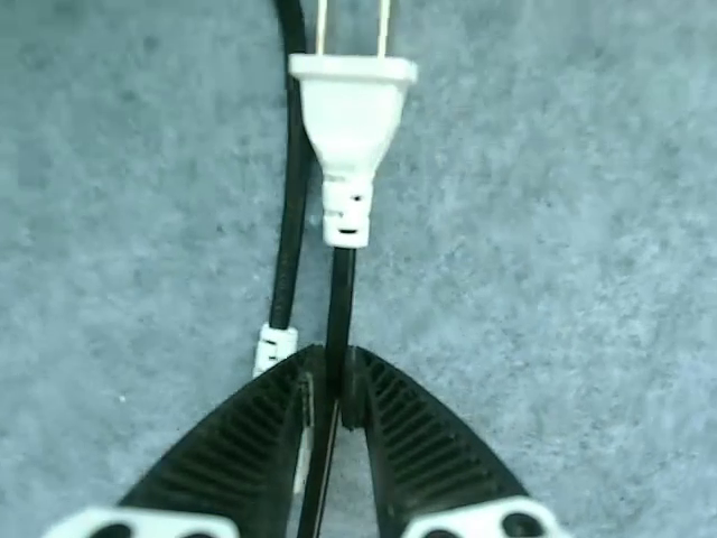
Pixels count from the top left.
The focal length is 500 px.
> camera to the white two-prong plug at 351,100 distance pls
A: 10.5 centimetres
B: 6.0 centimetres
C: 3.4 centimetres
A: 10.5 centimetres
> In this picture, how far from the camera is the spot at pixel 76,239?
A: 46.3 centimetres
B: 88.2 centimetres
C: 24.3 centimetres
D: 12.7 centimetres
D: 12.7 centimetres
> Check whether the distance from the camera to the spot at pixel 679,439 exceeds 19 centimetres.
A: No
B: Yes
A: No
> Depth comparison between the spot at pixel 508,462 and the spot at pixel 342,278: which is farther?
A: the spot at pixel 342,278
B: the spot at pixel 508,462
B: the spot at pixel 508,462
